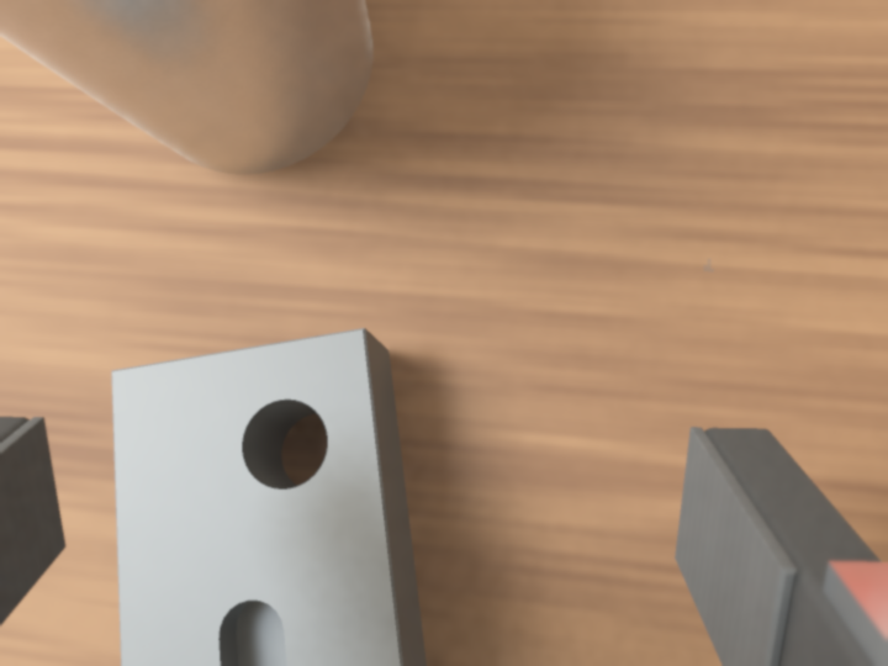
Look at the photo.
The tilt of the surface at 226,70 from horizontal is 84°.
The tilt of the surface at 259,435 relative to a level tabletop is 90°.
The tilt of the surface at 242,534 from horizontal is 0°.
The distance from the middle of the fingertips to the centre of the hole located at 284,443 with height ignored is 30 mm.
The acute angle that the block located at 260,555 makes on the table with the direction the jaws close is 81°.
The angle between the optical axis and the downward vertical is 15°.
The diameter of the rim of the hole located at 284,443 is 18 mm.
